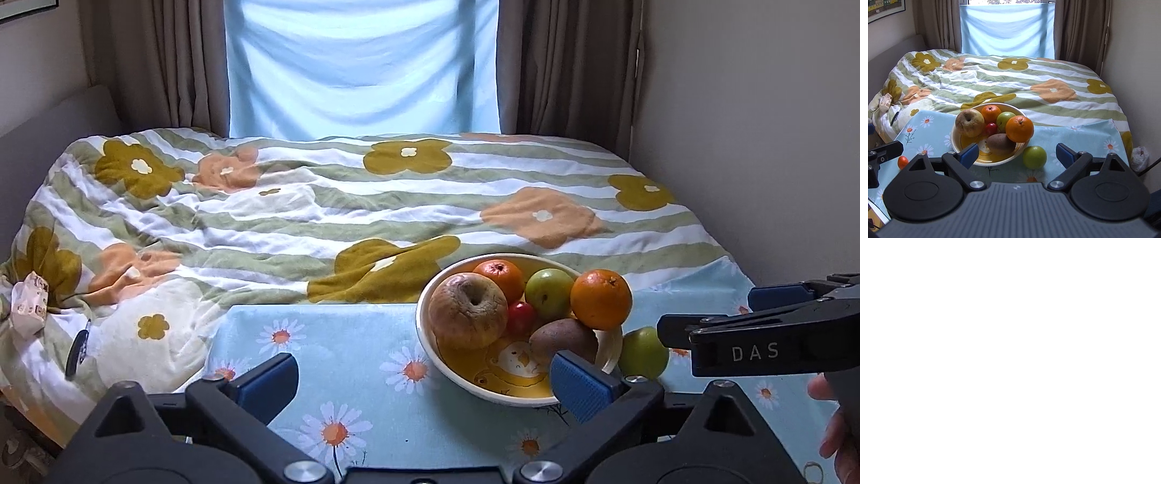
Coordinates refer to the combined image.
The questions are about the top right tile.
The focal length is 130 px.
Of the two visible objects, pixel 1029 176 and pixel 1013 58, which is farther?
pixel 1013 58

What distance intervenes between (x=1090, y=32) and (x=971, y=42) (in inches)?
54.24

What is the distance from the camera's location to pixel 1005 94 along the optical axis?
815mm

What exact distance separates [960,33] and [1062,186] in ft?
5.856

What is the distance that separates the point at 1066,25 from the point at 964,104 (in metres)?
1.222

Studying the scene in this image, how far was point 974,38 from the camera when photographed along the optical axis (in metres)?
1.444

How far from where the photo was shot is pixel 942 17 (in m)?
1.104

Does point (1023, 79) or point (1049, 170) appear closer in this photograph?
point (1049, 170)

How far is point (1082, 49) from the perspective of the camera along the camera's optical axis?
47.09 inches

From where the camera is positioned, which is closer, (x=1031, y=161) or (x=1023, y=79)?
(x=1031, y=161)

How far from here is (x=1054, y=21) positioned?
3.670 ft

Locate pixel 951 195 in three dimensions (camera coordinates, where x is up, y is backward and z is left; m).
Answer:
(-0.036, -0.045, 0.028)

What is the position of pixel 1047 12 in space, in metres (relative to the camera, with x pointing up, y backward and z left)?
(1.077, -1.157, -0.336)

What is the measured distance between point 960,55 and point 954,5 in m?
0.627

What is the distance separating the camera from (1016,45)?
145.2cm

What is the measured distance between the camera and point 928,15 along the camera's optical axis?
1063mm

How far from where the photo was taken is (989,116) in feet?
1.146
